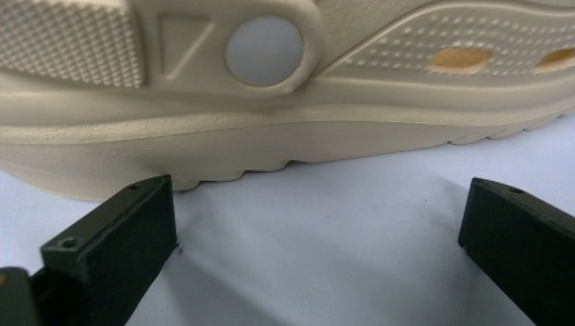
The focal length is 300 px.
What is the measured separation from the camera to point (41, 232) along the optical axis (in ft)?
0.320

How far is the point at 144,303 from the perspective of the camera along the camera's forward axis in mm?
78

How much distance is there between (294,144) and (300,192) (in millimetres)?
19

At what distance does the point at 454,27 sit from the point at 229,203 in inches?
3.26

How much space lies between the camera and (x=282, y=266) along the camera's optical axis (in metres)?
0.092

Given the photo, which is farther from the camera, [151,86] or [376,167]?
[376,167]

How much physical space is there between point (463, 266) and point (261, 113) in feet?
0.256

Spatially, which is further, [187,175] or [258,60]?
[187,175]

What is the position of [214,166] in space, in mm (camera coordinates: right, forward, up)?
(-23, 94, -1)

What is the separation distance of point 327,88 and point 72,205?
0.093 m

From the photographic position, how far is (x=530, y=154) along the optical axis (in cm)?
11.1

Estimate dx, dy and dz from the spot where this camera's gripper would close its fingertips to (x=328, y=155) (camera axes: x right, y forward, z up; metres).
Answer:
(0.006, -0.009, 0.009)

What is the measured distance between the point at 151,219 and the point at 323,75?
0.177ft

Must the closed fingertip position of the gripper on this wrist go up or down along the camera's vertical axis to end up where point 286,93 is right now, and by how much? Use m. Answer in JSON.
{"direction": "up", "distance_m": 0.023}

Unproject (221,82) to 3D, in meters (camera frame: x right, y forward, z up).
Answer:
(-0.014, 0.065, 0.018)

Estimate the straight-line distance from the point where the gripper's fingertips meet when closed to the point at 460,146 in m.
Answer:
0.059

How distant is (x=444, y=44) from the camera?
2.95 inches

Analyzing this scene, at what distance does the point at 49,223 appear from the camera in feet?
0.325

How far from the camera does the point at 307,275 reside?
0.091 m

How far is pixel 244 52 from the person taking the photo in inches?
2.37

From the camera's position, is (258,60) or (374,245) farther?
(374,245)

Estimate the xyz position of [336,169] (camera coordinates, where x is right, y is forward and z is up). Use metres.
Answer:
(0.018, 0.108, -0.002)

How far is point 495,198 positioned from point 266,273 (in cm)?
6.6

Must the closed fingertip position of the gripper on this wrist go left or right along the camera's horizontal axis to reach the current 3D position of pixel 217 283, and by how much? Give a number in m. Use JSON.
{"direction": "left", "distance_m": 0.030}

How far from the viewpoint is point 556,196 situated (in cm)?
10.2
